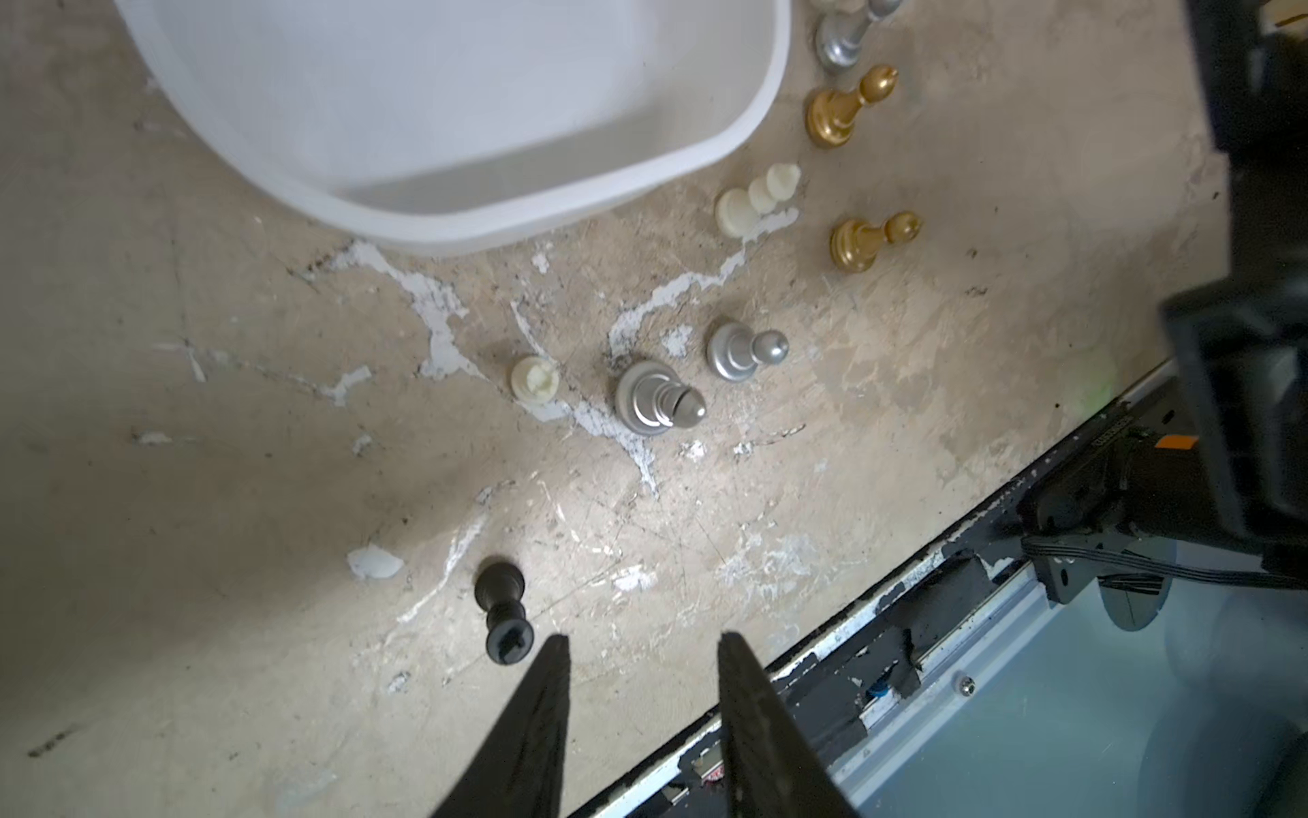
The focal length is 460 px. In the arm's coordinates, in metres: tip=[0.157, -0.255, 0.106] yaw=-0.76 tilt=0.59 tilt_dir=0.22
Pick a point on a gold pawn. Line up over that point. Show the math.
Gold pawn: at (833, 109)
Spot straight below the gripper: (564, 537)
Offset right in the picture: about 0.124 m
Offset up in the picture: about 0.181 m
Picture right, in the arm's axes = (cos(yaw), sin(yaw)) = (cos(-0.76), sin(-0.76)) = (0.725, -0.689)
Picture up, in the arm's axes = (-sin(yaw), cos(yaw)) = (0.689, 0.725)
Move = offset right * picture right + offset up * picture up = 0.124 * (0.725, -0.689) + 0.181 * (0.689, 0.725) = (0.215, 0.046) m
New position = tip + move = (0.157, -0.255) + (0.215, 0.046) = (0.372, -0.209) m
Distance to move = sqrt(0.215^2 + 0.046^2) = 0.220 m
Lined up before moving (within 0.02 m)? 0.220 >= 0.02, so no
